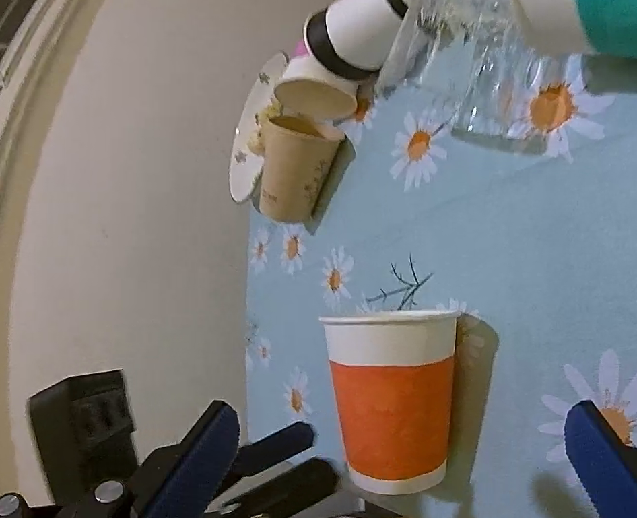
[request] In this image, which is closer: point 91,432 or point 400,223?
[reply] point 91,432
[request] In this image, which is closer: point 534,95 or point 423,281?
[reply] point 534,95
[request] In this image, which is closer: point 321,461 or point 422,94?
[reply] point 321,461
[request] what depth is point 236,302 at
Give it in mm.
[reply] about 834 millimetres
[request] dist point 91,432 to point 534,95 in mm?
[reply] about 283 millimetres
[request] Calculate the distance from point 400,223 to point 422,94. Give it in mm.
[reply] about 95 millimetres
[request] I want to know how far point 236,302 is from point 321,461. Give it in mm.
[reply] about 694 millimetres
